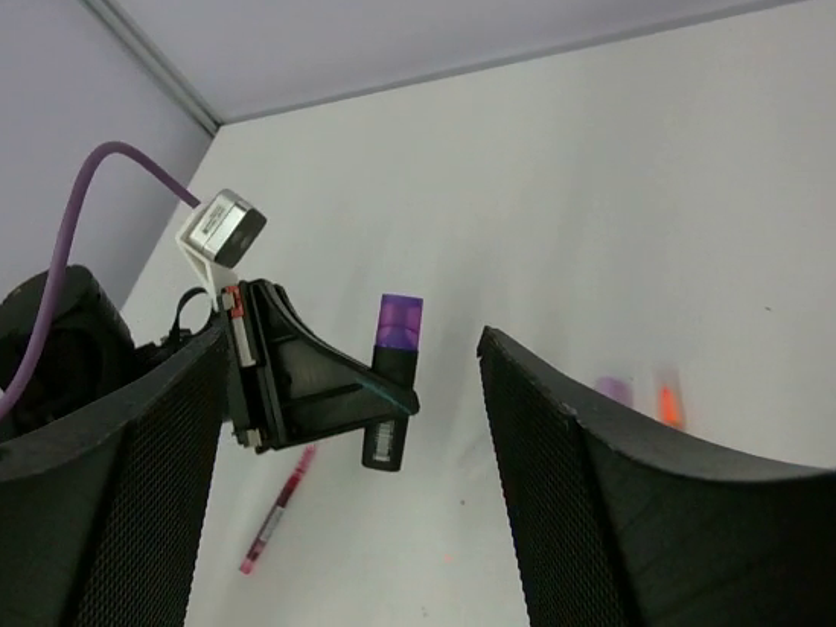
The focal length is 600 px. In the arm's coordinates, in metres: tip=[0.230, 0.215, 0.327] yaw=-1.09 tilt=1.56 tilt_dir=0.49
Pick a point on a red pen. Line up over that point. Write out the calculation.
Red pen: pixel (279, 506)
Going straight down, the gripper lands at: (607, 587)
Offset right in the picture ≈ -0.251 m
Offset up in the picture ≈ 0.089 m
Picture right, in the arm's axes = (cos(yaw), sin(yaw)) = (cos(-1.09), sin(-1.09)) = (0.462, -0.887)
Picture up, in the arm's axes = (-sin(yaw), cos(yaw)) = (0.887, 0.462)
Move = offset right × picture right + offset up × picture up = -0.251 × (0.462, -0.887) + 0.089 × (0.887, 0.462) = (-0.037, 0.264) m
Goal = tip + move = (0.230, 0.215) + (-0.037, 0.264) = (0.193, 0.479) m
Length of the move = √((-0.037)² + 0.264²) = 0.267 m
Already lined up (within 0.02 m)? 0.267 ≥ 0.02, so no
